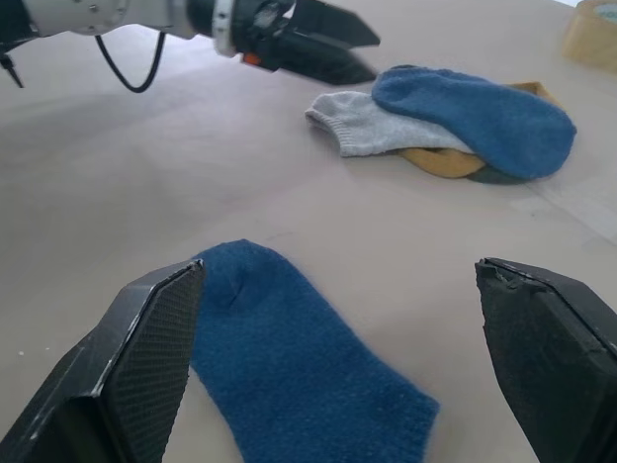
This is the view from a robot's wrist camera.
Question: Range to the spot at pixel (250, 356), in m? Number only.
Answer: 0.200

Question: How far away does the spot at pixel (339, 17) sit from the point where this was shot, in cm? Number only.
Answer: 29.7

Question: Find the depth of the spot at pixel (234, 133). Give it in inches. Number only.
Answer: 13.7

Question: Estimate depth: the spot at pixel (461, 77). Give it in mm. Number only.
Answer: 353

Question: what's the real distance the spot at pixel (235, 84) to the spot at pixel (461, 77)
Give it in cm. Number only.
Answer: 22.2

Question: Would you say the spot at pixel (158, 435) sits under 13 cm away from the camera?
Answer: Yes.

